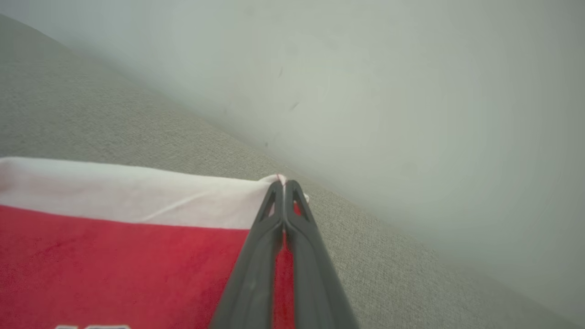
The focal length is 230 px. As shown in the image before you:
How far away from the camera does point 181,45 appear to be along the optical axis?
0.347 metres

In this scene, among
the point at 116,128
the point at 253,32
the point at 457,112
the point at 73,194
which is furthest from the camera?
the point at 253,32

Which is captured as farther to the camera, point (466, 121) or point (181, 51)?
point (181, 51)

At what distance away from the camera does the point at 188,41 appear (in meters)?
0.339

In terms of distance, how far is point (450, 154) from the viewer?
10.71 inches

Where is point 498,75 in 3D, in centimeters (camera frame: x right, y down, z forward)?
(20.3, -10.6, 21.3)

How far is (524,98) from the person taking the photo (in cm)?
21.4

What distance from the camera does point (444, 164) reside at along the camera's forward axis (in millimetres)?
282

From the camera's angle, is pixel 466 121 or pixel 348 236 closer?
pixel 348 236

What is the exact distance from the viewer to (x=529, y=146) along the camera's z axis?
23.3cm

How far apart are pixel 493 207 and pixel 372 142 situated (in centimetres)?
17.6

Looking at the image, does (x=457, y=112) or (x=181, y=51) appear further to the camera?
(x=181, y=51)

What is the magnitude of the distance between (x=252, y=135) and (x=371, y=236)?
0.899ft

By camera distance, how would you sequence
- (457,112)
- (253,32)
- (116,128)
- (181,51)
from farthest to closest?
(181,51) > (253,32) > (457,112) > (116,128)

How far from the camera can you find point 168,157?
0.186m

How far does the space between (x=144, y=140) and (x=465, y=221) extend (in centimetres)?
40.2

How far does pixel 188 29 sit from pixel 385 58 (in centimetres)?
28.6

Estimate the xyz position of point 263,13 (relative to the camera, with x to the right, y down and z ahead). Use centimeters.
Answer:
(-3.8, -20.9, 27.5)

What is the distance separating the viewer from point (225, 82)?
0.351 m

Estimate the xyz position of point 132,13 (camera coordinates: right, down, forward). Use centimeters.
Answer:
(-26.5, -27.7, 35.2)

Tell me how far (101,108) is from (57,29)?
1.631 ft

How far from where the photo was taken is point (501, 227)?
0.292 m

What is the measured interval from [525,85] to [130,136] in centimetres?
37.5
